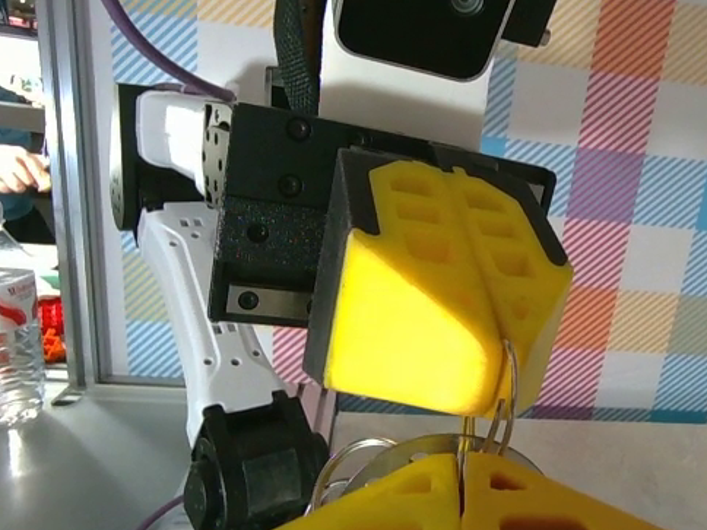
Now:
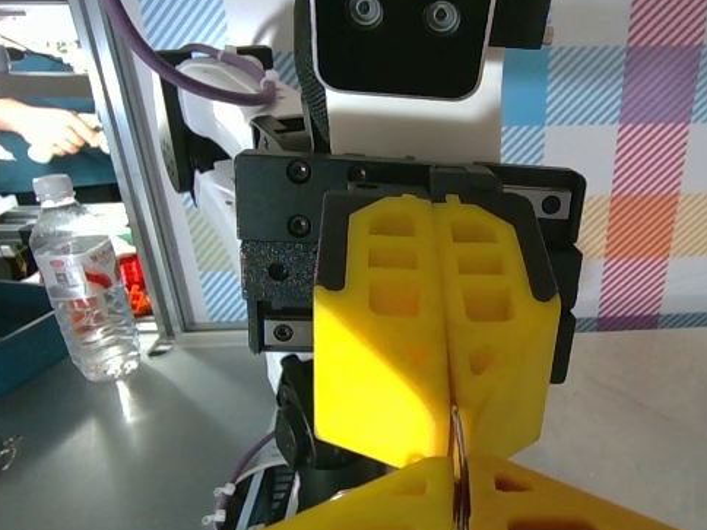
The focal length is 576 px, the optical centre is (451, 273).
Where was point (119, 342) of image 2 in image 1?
[20, 386]
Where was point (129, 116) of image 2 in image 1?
[79, 148]
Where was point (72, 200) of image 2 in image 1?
[0, 228]
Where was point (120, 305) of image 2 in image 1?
[30, 346]
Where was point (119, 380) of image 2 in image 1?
[12, 428]
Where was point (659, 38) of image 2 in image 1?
[606, 143]
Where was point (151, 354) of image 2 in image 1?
[55, 403]
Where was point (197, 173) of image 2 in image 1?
[145, 211]
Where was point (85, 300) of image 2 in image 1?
out of view
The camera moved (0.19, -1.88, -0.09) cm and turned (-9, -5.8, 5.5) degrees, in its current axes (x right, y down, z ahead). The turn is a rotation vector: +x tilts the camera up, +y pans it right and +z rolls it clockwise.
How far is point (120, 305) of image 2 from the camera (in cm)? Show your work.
Match in image 1: (30, 346)
Lens distortion: small
Corrected for the turn = (30, 346) rotated by (9, 5.8, -5.5) degrees = (122, 288)
Parallax in y = 288 − 305 = -17 px
Pixels from centre = 288 − 273 = 15 px
Depth = (focal length × move down − pixels from centre × move ahead) ÷ parallax = (576 × (-1.88) − 15 × (-0.09)) ÷ (-17) = (-1082.88 − (-1.35)) ÷ (-17) = -1081.53 ÷ (-17) = 63.6 cm
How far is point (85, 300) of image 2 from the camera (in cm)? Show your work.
Match in image 1: out of view, so can't triangulate
Depth ≈ 59.6 cm
